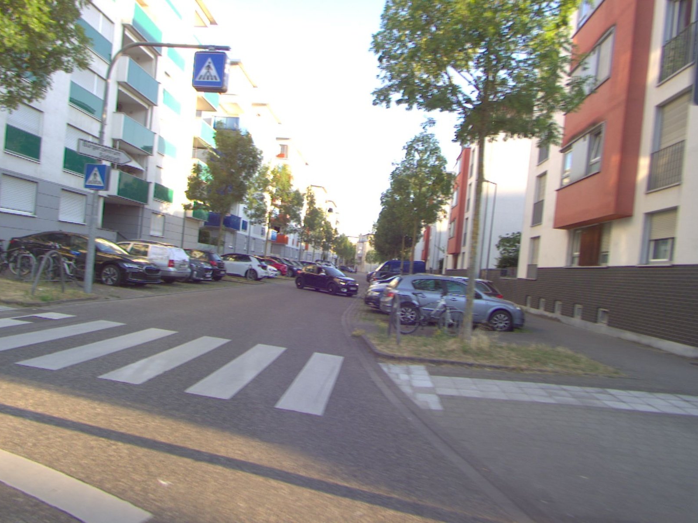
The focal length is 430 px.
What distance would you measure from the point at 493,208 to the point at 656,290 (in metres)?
23.8

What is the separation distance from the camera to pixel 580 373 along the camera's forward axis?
23.3ft

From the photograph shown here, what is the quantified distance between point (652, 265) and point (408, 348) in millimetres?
7915

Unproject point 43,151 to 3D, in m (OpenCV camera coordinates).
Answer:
(-12.62, -4.38, 17.18)

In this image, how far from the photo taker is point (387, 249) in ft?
190

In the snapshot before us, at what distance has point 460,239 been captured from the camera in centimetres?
3741

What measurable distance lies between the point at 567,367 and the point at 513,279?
1590 cm

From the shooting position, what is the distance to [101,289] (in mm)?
11704

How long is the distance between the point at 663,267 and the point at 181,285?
50.9 feet

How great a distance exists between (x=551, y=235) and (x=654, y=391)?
42.1 feet

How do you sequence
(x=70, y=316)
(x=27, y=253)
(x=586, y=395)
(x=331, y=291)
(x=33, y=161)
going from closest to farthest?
1. (x=586, y=395)
2. (x=70, y=316)
3. (x=27, y=253)
4. (x=33, y=161)
5. (x=331, y=291)

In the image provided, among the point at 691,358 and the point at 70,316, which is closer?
the point at 70,316

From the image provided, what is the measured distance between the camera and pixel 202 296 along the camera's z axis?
14098 millimetres

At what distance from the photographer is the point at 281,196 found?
34.0m

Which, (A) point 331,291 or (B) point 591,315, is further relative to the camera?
(A) point 331,291

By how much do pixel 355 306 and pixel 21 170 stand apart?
14166 mm

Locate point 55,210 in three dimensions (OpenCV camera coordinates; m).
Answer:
(-12.74, -2.14, 18.04)

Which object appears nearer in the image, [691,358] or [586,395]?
[586,395]

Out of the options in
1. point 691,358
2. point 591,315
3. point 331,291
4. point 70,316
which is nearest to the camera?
point 70,316

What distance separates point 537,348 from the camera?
9.32 meters

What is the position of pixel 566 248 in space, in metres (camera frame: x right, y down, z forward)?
(8.13, -0.47, 16.71)

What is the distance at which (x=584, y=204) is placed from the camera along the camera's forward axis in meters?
14.4

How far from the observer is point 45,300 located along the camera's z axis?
329 inches
